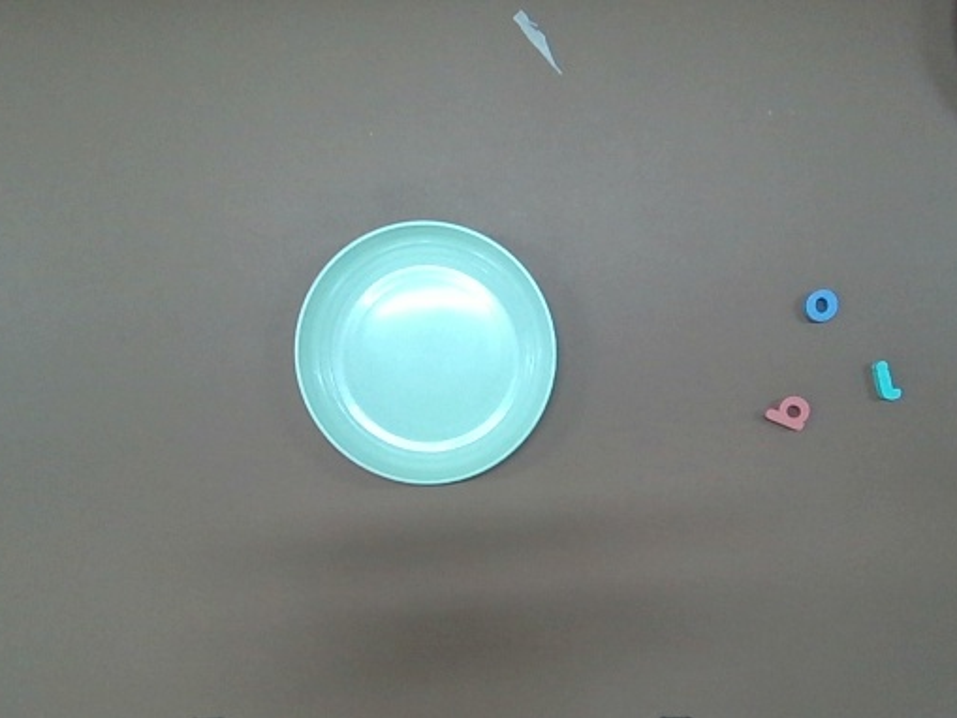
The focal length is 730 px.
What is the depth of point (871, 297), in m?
0.570
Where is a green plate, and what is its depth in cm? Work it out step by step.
Pixel: (423, 327)
Opposite edges: (425, 222), (425, 483)
Apparent size = 483 − 222 = 261 px
Actual size ≈ 19.8 cm
Depth = focal length × actual size ÷ apparent size = 730 × 19.8 ÷ 261 = 55.4 cm
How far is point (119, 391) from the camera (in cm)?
58.0
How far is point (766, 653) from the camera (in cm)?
60.9
